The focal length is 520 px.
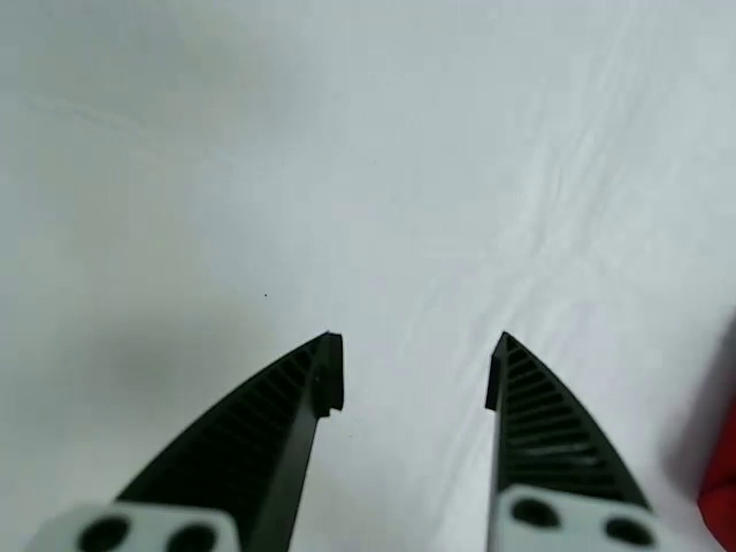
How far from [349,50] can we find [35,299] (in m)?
0.190

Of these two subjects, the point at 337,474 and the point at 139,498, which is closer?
the point at 139,498

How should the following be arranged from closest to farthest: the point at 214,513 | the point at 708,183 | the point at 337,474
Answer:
the point at 214,513, the point at 708,183, the point at 337,474

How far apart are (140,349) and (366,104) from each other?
0.515ft

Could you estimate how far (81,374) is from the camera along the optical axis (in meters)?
0.257

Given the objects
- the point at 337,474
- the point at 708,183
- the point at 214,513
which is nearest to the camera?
the point at 214,513

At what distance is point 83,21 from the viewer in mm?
229

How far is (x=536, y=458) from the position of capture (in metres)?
0.094

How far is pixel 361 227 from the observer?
23.3 cm

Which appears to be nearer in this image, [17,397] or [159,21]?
[159,21]

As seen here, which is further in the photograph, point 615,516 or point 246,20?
point 246,20

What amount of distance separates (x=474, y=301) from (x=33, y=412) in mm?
226

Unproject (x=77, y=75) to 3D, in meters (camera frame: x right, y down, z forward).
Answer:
(-0.130, -0.091, 0.233)

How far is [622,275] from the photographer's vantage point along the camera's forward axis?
227 mm

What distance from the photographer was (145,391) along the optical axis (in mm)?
256

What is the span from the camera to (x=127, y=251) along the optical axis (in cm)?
24.5

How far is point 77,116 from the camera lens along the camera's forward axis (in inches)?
9.29

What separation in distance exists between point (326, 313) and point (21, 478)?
0.186 m

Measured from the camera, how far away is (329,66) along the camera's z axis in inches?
8.79

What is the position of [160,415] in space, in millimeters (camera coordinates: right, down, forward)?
(-102, 68, 257)

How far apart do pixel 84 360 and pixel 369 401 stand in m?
0.141

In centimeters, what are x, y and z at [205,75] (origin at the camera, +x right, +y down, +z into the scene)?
(-7.1, -8.9, 22.8)

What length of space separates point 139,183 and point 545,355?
0.201 meters
